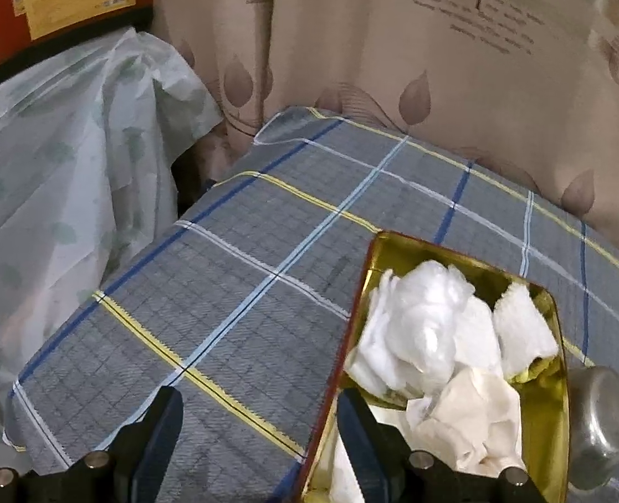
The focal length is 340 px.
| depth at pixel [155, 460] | 3 inches |
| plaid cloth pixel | [243, 274] |
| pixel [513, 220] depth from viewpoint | 15 inches |
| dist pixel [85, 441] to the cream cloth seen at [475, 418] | 10 inches |
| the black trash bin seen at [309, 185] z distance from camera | no black trash bin visible |
